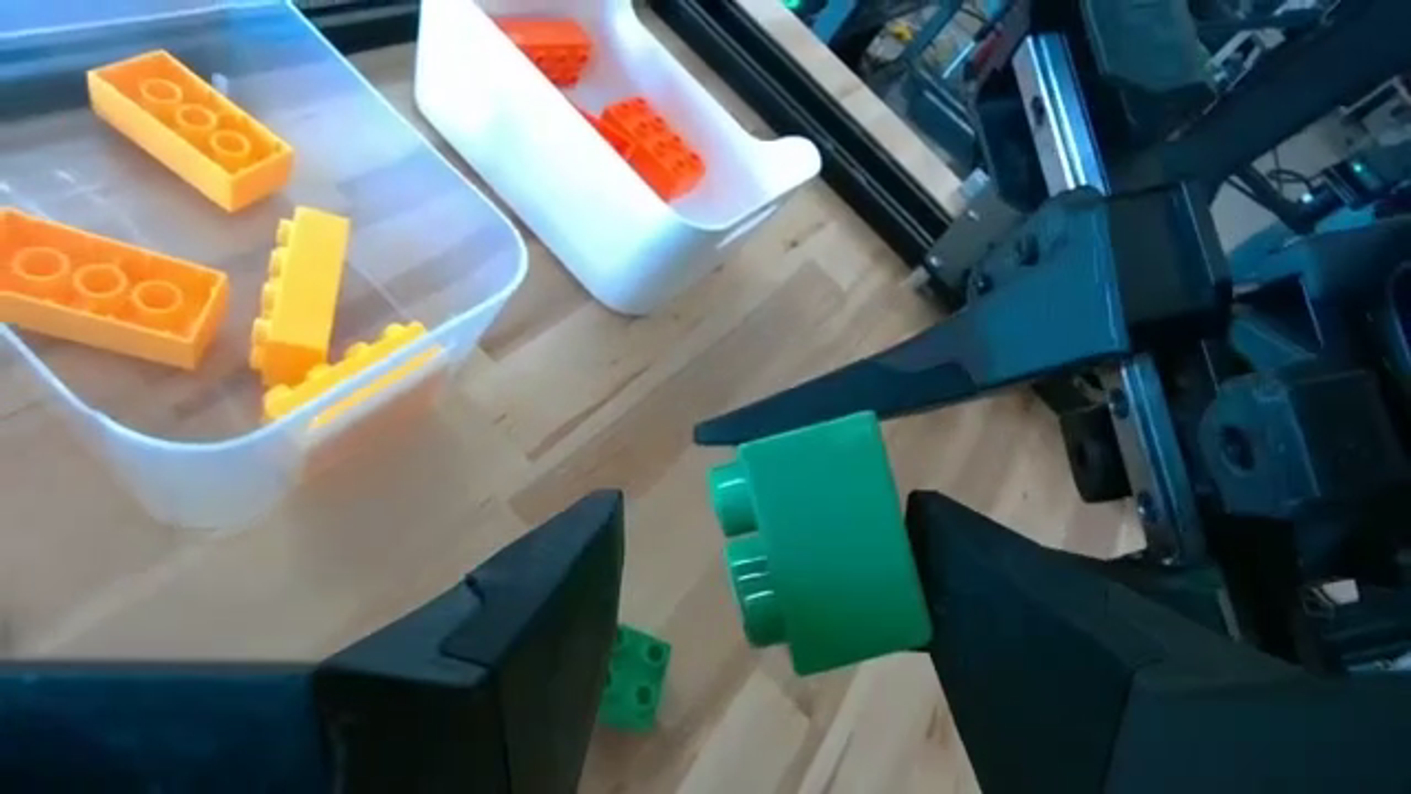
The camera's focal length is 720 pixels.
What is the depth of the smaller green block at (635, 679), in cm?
25.7
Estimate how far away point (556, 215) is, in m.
0.360
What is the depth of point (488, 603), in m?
0.069
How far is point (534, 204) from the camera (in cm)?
36.6
